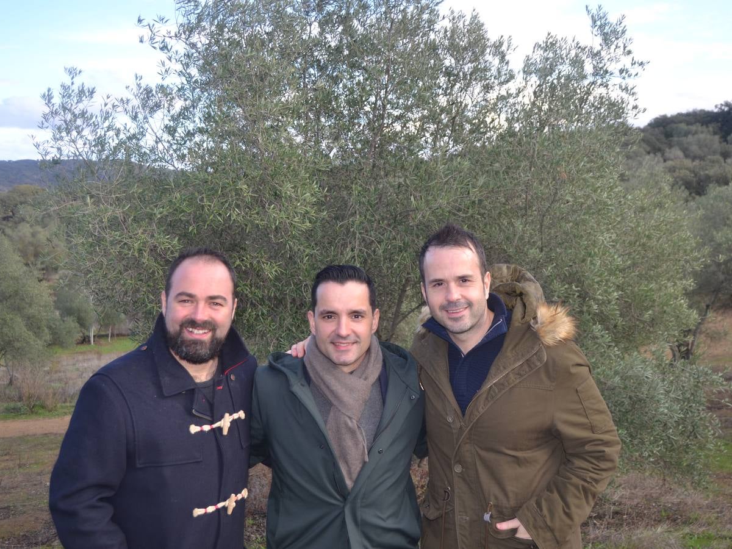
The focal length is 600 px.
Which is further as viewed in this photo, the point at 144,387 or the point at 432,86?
the point at 432,86

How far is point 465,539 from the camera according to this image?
3631mm

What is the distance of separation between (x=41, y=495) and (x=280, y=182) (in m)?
12.0

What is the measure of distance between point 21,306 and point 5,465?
11.9 m

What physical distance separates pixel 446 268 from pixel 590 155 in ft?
15.6

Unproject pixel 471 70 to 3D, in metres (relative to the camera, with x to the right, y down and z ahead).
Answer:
(1.41, -2.73, 7.98)

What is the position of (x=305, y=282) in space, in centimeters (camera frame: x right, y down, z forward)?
(-68, 9, 674)

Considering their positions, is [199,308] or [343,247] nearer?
[199,308]

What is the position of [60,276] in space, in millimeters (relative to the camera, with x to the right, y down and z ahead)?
(-3917, 19, 7795)

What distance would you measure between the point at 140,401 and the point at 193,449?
1.27 ft

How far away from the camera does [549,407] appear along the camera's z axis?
3508 millimetres

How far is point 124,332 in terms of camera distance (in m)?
47.6

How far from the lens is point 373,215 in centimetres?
701

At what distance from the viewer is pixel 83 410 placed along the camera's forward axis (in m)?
3.10

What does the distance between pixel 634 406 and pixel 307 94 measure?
17.9ft

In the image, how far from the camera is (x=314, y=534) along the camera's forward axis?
3.53 metres

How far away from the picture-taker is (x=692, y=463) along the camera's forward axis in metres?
8.23

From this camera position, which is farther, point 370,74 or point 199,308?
point 370,74

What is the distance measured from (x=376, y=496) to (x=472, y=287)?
1.39 m

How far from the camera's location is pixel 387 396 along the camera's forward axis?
3.71m

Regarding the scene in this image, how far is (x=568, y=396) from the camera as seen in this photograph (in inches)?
138
